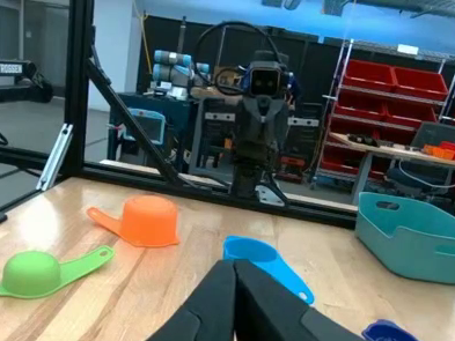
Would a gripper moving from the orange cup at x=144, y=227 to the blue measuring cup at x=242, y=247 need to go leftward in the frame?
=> no
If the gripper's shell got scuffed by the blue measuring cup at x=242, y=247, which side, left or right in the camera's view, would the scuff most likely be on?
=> right
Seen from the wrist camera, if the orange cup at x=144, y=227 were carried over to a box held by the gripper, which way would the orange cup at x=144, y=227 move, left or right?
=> right
